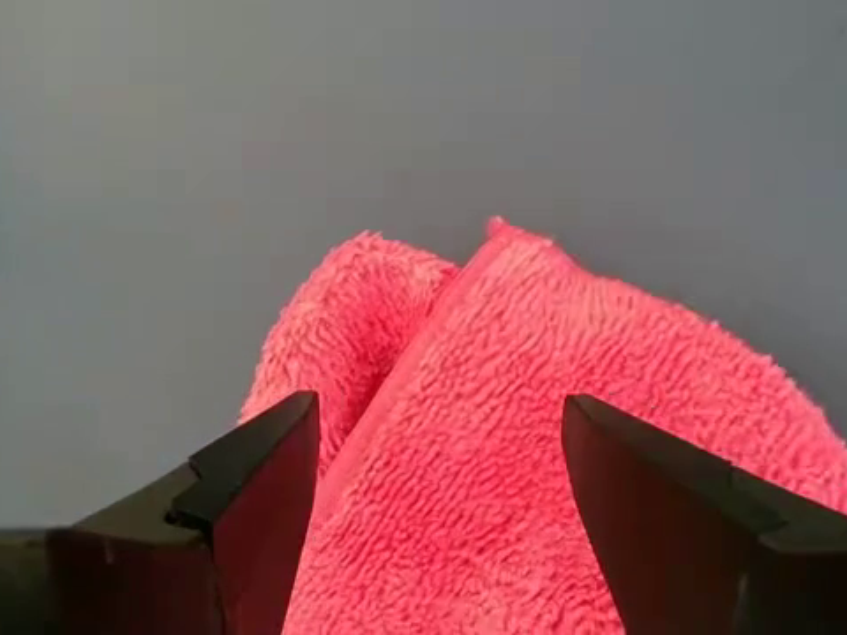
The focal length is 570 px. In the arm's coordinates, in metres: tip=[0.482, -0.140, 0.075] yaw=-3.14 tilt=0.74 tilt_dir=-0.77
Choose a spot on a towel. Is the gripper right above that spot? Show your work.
Towel: pixel (443, 353)
Where the gripper would land: (507, 412)
Offset right in the picture: about -0.014 m
Offset up in the picture: about 0.014 m
Picture right, in the arm's axes = (cos(yaw), sin(yaw)) = (cos(-3.14), sin(-3.14)) = (-1.000, -0.002)
Picture up, in the arm's axes = (-sin(yaw), cos(yaw)) = (0.002, -1.000)
Move = offset right * picture right + offset up * picture up = -0.014 * (-1.000, -0.002) + 0.014 * (0.002, -1.000) = (0.014, -0.014) m
New position = tip + move = (0.482, -0.140) + (0.014, -0.014) = (0.496, -0.154) m
Length of the move = sqrt(0.014^2 + (-0.014)^2) = 0.01980 m
Lined up (within 0.02 m)? 0.01980 < 0.02, so yes
